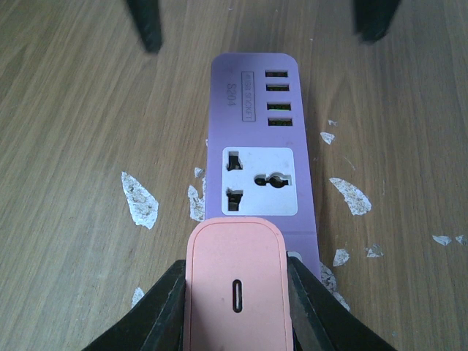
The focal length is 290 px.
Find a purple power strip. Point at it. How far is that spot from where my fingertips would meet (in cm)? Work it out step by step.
Where the fingertips would meet: at (236, 275), depth ≈ 9.6 cm
Purple power strip: at (256, 100), depth ≈ 14.9 cm
Ahead = object depth - fingertip depth = 14.9 - 9.6 = 5.3 cm
Right of the fingertips ≈ 1.1 cm
Down from the fingertips ≈ -7.3 cm
Total distance = sqrt(ahead^2 + right^2 + down^2) = sqrt(5.3^2 + 1.1^2 + (-7.3)^2) = 9.1 cm
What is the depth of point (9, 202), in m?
0.15
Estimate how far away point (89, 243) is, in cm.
14.8
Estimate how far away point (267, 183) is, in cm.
13.2
